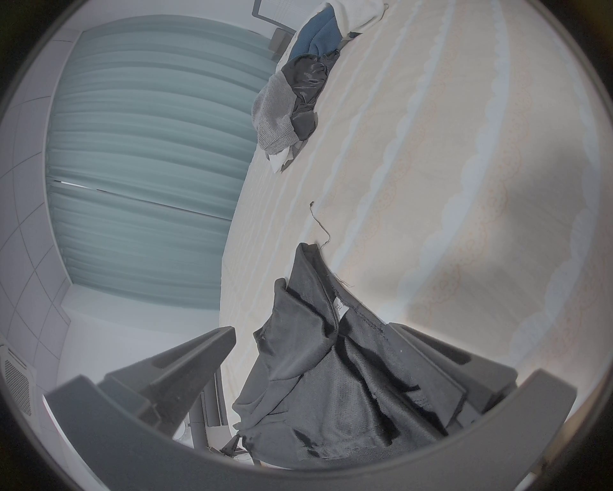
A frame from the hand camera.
Say the depth of the spot at (x=389, y=310).
Roughly 0.112m from the viewpoint.
So how far is the spot at (x=236, y=274) from the spot at (x=223, y=258)?
Straight line: 0.761m.
How far away from the viewer does the spot at (x=272, y=239) sit?
About 0.341m.
